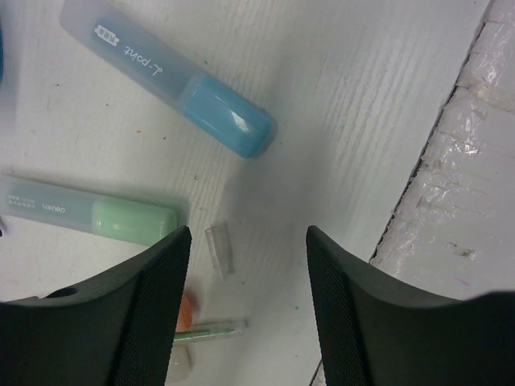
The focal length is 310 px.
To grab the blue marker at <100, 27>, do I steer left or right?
Left
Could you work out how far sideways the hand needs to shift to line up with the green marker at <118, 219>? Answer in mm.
Left 71 mm
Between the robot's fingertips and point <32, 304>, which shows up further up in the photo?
The robot's fingertips
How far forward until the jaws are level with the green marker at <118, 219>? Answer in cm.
~2.5 cm
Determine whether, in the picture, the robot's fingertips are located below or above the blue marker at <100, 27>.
Below
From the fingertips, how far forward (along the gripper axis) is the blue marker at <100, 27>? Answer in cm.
~8.0 cm
